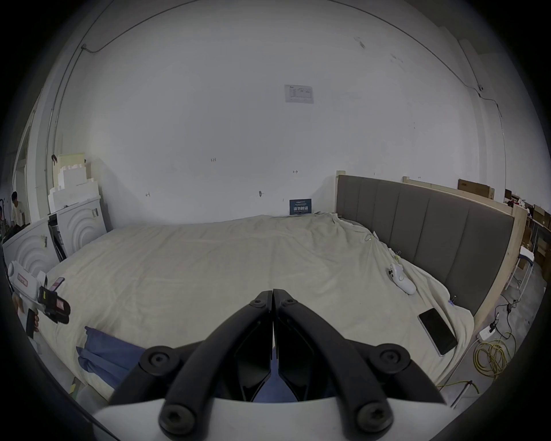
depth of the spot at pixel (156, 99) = 85.6 centimetres
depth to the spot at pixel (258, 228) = 94.7 centimetres
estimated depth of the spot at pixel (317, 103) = 102.9 centimetres
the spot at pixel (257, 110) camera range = 101.4 centimetres
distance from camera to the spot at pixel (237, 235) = 87.1 centimetres
